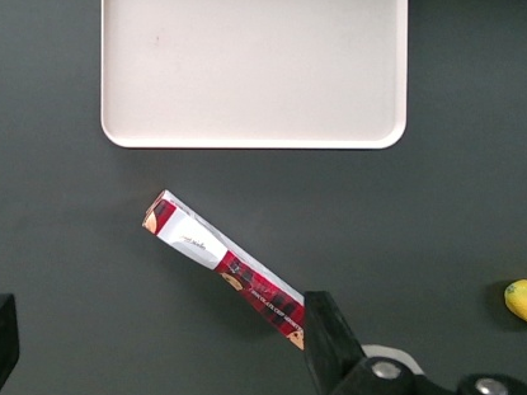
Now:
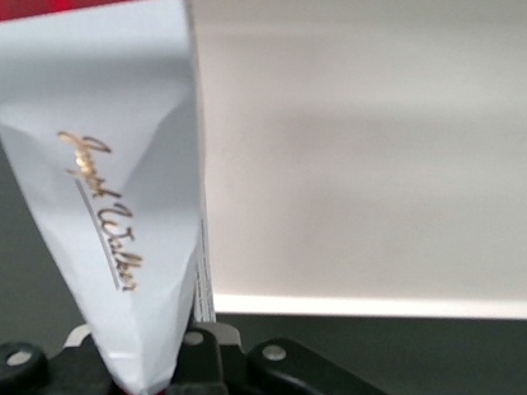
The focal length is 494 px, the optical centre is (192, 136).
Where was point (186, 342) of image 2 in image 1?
on the gripper
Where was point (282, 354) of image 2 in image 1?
on the gripper
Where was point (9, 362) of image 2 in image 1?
on the gripper
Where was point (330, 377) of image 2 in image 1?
on the gripper
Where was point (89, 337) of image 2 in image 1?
on the gripper
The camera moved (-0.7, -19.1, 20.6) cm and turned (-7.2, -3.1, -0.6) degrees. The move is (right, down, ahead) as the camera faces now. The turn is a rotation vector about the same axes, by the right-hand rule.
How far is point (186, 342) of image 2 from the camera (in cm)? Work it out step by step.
Match in image 1: it moves with the camera, so can't triangulate
Estimated depth ≈ 11.3 cm
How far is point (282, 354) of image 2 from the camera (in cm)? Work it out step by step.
Match in image 1: it moves with the camera, so can't triangulate
Estimated depth ≈ 10.7 cm
